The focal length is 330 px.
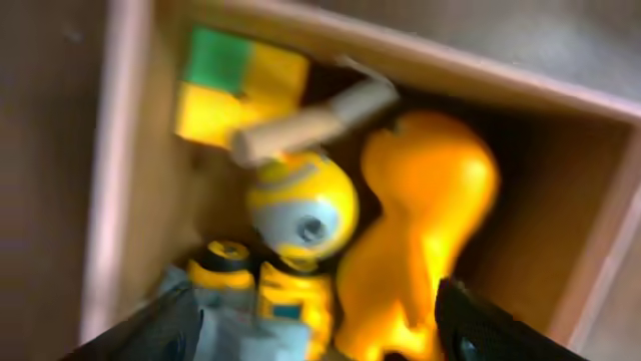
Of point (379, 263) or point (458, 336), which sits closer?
point (458, 336)

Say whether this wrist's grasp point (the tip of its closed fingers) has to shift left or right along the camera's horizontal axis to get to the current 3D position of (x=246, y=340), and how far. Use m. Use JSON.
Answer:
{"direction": "left", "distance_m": 0.034}

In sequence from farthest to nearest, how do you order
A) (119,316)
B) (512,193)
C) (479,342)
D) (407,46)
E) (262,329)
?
1. (512,193)
2. (262,329)
3. (119,316)
4. (407,46)
5. (479,342)

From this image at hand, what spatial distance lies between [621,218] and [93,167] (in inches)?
10.35

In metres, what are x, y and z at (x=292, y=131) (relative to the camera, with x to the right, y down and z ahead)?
(-0.014, -0.023, 0.154)

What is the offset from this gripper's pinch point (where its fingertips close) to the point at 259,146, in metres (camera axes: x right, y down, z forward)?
(-0.027, -0.049, 0.052)

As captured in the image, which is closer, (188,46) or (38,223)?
(188,46)

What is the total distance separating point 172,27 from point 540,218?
18.1 centimetres

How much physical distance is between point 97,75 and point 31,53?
3.5cm

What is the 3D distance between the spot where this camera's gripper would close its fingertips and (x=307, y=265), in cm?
8.7

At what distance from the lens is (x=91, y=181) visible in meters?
0.198

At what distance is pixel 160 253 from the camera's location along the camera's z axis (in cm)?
17.4

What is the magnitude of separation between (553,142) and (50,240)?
0.293 m

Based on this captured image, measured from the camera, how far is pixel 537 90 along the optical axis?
0.376 ft

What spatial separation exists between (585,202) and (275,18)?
0.463 feet

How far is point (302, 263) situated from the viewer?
0.589ft

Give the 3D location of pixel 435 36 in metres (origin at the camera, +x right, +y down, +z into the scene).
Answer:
(0.069, -0.088, 0.197)

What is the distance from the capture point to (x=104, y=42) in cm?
18.1

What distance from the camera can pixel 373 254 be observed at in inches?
6.81

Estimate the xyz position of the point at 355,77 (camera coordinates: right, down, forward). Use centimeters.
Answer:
(1.9, -5.9, 18.7)

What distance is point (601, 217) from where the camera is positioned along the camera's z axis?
12.6 centimetres

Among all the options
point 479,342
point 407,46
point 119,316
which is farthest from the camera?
point 119,316

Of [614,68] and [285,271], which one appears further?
[614,68]

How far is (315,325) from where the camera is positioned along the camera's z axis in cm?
17.2

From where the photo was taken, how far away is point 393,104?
0.195 meters

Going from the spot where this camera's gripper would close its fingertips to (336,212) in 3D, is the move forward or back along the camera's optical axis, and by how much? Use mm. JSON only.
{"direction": "forward", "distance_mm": 69}

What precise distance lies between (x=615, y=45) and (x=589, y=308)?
7.11 inches
